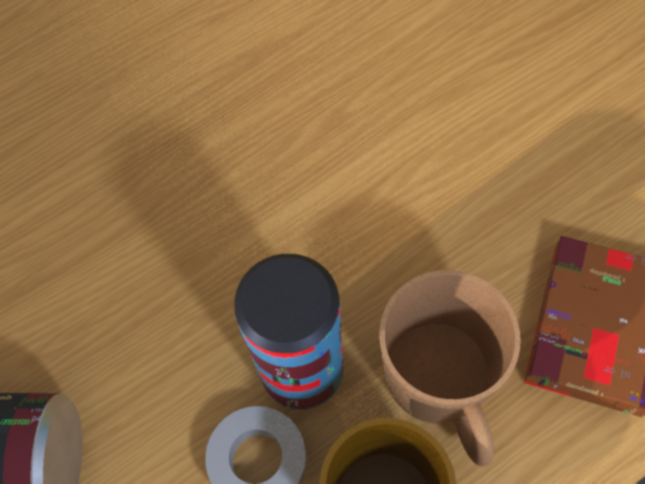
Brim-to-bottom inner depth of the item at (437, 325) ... 74 millimetres
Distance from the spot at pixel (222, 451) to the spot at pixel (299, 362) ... 109 millimetres
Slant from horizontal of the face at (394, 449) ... 85 degrees
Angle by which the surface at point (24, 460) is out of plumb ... 80 degrees
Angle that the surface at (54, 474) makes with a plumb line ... 0 degrees
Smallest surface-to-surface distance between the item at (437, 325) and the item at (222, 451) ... 61 millimetres
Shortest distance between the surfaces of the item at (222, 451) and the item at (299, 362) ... 7 millimetres
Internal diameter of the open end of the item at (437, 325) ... 72 millimetres
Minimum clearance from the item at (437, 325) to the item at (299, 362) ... 21 millimetres
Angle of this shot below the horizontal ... 66 degrees
